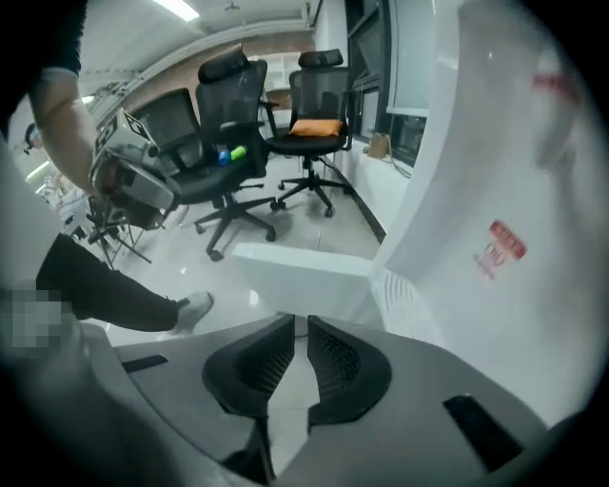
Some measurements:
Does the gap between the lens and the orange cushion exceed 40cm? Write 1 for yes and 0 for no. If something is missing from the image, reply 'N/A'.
1
